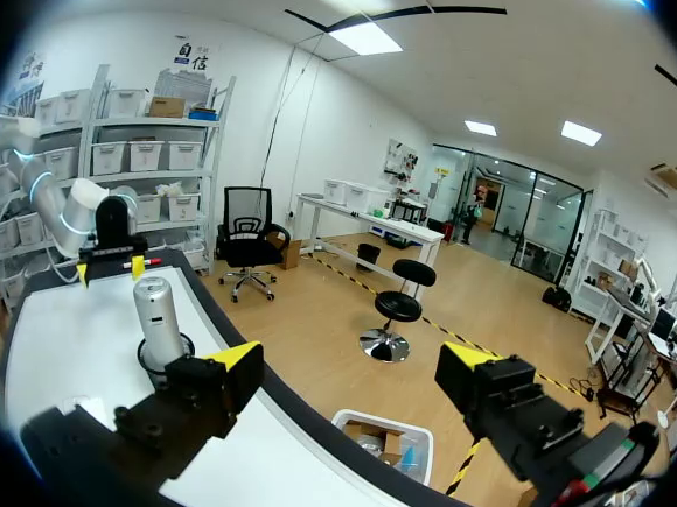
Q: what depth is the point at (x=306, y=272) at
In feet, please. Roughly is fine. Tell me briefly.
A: Close to 9 feet.
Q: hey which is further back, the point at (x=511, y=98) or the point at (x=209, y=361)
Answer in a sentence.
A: The more distant is the point at (x=511, y=98).
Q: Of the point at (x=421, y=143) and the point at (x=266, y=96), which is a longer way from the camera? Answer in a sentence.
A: The point at (x=421, y=143) is the more distant one.
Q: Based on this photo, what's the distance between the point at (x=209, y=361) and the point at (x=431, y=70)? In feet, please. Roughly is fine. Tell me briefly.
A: About 12 feet, straight-line.
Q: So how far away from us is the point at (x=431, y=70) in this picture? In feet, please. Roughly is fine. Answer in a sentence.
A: The depth is 8 feet.
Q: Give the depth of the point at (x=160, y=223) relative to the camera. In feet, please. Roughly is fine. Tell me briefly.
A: Maybe 5 feet.
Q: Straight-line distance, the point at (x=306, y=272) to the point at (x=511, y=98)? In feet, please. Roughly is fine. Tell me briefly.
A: About 12 feet, straight-line.
